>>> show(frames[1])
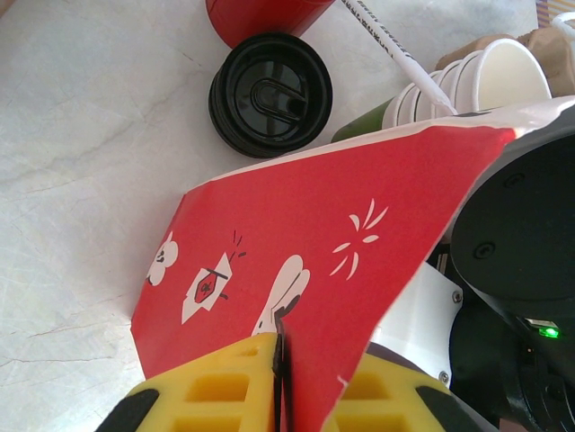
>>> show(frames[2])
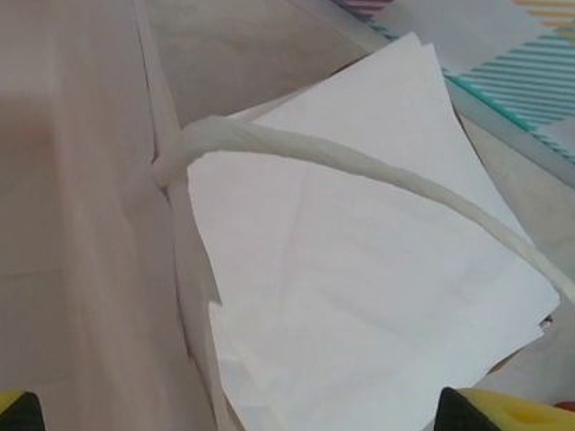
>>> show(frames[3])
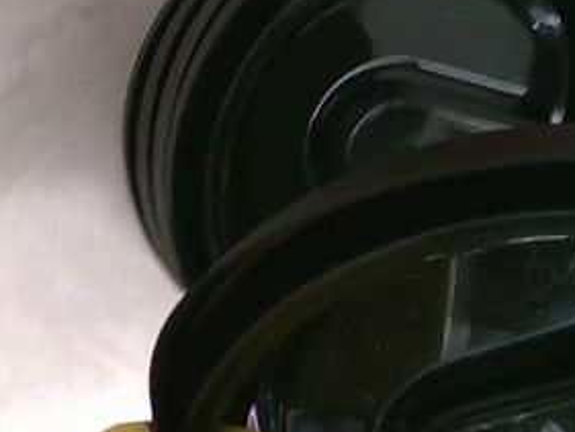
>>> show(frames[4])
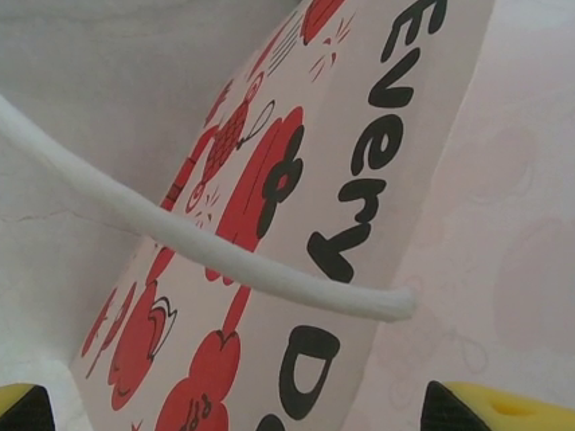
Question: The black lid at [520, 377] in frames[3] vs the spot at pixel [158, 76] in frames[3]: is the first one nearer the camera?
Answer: Yes.

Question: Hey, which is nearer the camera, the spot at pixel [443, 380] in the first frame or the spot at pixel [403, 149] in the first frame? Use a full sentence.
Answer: In the comparison between the spot at pixel [443, 380] in the first frame and the spot at pixel [403, 149] in the first frame, the closer to the camera is the spot at pixel [403, 149] in the first frame.

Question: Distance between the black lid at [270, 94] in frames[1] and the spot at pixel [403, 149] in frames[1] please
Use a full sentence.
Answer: The distance from the black lid at [270, 94] in frames[1] to the spot at pixel [403, 149] in frames[1] is 22.2 cm.

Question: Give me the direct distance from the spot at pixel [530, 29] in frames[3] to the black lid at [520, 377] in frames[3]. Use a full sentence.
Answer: The spot at pixel [530, 29] in frames[3] and the black lid at [520, 377] in frames[3] sit about 5.9 cm from each other.

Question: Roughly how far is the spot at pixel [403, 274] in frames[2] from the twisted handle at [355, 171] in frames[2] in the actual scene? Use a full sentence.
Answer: distance from the spot at pixel [403, 274] in frames[2] to the twisted handle at [355, 171] in frames[2] is roughly 6.6 cm

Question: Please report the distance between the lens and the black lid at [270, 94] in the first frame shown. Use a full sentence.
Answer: The range from the camera to the black lid at [270, 94] in the first frame shown is 28.4 cm.

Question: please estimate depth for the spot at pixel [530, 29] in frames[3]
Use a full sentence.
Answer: The spot at pixel [530, 29] in frames[3] has a depth from the camera of 13.3 cm.

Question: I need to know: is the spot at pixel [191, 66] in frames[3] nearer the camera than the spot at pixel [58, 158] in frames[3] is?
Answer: Yes.

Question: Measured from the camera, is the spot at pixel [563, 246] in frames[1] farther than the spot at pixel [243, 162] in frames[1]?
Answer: No.

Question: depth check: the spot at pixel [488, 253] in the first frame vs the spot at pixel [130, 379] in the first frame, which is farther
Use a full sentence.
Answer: Of the spot at pixel [488, 253] in the first frame and the spot at pixel [130, 379] in the first frame, the one sitting further away is the spot at pixel [130, 379] in the first frame.

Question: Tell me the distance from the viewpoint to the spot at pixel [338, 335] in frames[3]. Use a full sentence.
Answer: The depth of the spot at pixel [338, 335] in frames[3] is 9.7 cm.

